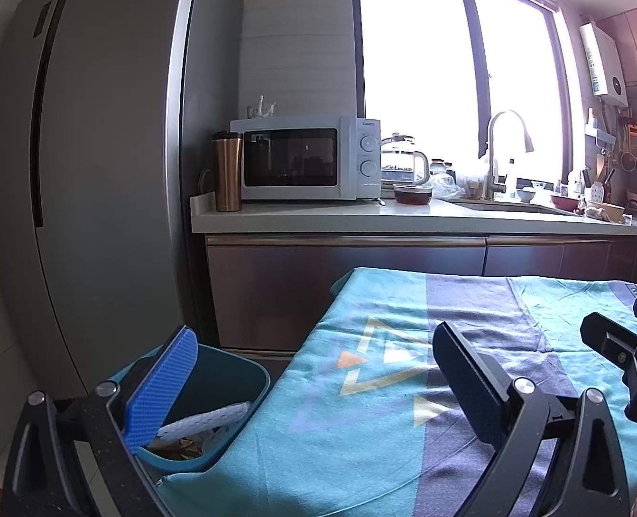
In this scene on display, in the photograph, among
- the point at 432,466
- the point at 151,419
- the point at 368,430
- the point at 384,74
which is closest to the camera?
the point at 151,419

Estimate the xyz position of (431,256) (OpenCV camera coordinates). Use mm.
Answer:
(280, -3, 686)

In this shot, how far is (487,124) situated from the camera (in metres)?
1.206

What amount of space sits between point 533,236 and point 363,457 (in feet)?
2.645

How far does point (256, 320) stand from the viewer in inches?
28.89

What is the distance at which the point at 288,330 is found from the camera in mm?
740

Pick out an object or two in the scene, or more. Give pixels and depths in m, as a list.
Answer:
- microwave (303, 159): 0.799 m
- counter (408, 216): 0.660 m
- tall grey fridge (99, 173): 0.518 m
- white wrapper (204, 422): 0.275 m
- teal trash bin (237, 377): 0.362 m
- copper tumbler (227, 171): 0.677 m

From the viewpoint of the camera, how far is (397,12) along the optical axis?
3.441 feet

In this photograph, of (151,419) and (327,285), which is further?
(327,285)

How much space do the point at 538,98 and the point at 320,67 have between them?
1.329 meters

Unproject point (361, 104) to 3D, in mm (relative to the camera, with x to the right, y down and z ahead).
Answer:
(199, -695, 1188)

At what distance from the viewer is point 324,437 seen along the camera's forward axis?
190mm

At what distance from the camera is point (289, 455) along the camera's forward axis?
0.563ft

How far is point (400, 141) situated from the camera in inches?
40.18

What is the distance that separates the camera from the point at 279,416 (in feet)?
0.690

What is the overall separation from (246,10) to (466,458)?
152.7 centimetres

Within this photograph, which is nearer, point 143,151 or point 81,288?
point 143,151

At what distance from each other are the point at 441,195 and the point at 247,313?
85.1 cm
